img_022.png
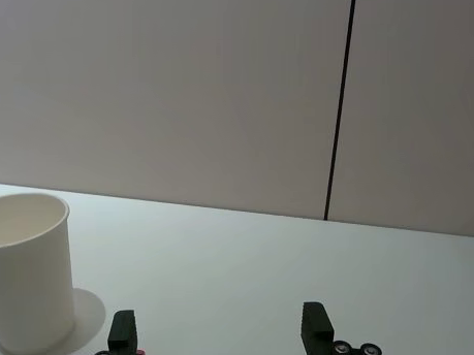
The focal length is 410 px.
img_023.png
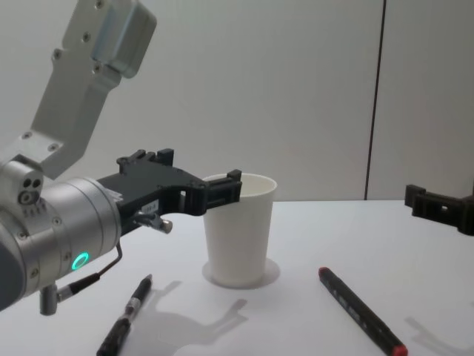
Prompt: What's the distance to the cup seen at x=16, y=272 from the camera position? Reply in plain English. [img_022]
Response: 26.5 cm from the camera.

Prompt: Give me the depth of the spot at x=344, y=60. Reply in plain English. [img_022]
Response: Approximately 44.8 cm.

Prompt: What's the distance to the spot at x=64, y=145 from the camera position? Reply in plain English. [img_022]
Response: 56.0 cm or so.

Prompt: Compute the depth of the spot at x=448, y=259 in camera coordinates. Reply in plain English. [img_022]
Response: Looks like 45.7 cm.

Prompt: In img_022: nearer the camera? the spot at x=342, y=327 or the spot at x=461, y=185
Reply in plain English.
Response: Pretty sure it's the spot at x=342, y=327.

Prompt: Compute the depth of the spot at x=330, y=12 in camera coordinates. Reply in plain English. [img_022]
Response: 42.9 cm, roughly.

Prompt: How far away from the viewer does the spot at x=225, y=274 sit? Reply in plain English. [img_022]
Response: Roughly 42.6 cm.

